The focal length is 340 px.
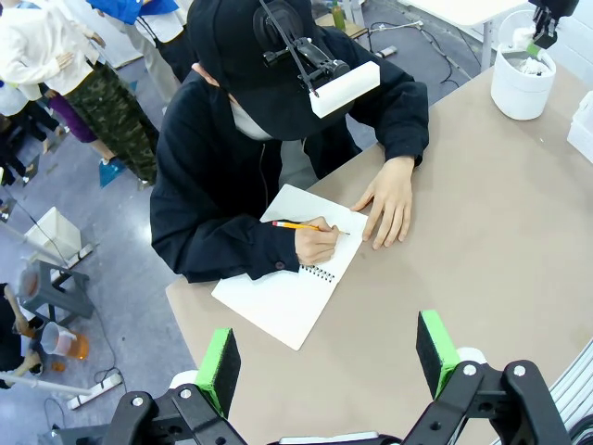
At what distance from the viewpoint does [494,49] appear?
5.941 feet

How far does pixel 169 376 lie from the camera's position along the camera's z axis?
1490 mm

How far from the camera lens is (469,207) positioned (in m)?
0.574

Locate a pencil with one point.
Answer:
[299, 226]

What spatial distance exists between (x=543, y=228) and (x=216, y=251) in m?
0.615

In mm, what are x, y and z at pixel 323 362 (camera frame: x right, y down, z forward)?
(47, 226, 525)

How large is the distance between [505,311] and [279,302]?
40.0 centimetres

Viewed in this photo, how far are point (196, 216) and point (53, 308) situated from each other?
1.916 m

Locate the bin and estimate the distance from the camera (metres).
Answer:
[522,82], 0.527 metres

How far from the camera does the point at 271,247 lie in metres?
0.575

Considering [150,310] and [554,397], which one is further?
[150,310]

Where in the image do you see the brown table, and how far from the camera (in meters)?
[483,231], 0.547 meters

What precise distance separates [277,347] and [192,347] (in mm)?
173

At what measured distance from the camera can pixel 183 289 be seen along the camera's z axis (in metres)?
0.658

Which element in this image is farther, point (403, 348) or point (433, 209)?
point (433, 209)

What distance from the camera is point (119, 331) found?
1677 mm

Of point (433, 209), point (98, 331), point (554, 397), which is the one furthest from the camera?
point (98, 331)

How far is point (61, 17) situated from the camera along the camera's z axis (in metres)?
1.082

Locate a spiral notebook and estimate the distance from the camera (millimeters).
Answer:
[287,287], 601 millimeters

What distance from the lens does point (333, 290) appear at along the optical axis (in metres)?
0.577

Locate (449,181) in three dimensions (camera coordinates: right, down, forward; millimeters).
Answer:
(303, -89, 607)
